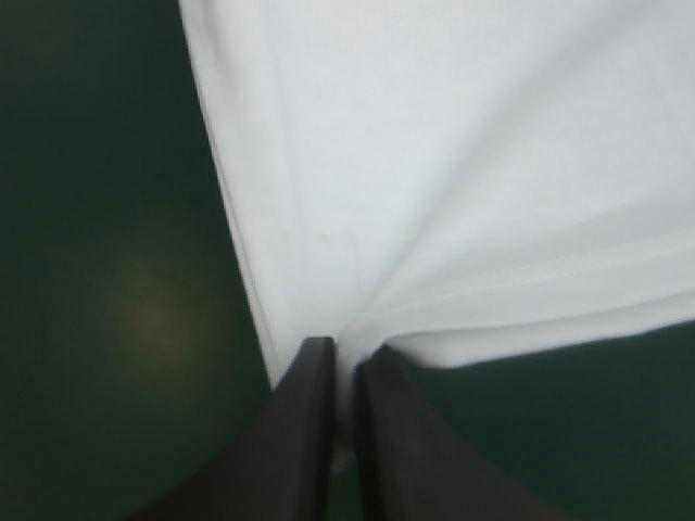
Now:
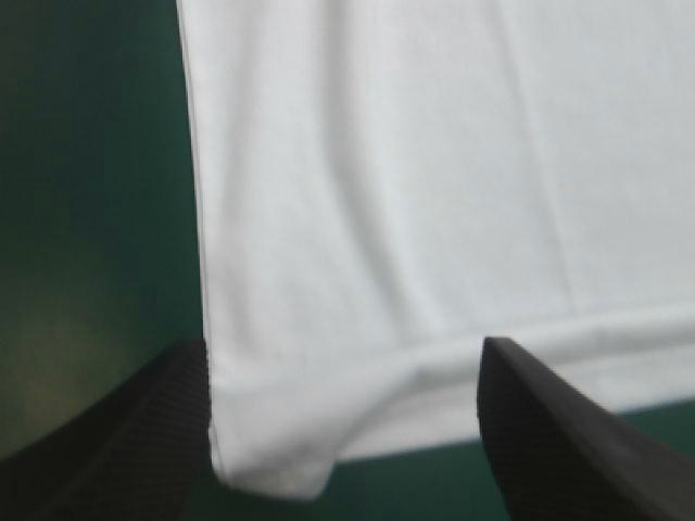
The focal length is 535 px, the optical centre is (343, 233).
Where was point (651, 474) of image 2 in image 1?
on the gripper
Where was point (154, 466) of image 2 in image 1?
on the gripper
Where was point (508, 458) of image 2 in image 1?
on the gripper
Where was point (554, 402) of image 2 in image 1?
on the gripper
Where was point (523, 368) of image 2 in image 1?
on the gripper
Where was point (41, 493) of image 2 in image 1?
on the gripper
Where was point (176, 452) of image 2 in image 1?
on the gripper
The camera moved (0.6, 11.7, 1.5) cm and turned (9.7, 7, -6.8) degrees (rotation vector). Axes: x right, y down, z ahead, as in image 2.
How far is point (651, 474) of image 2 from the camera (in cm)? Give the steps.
Match in image 1: it moves with the camera, so can't triangulate
Estimated depth ≈ 6.8 cm
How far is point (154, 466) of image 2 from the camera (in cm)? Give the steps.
Match in image 1: it moves with the camera, so can't triangulate
Estimated depth ≈ 9.0 cm
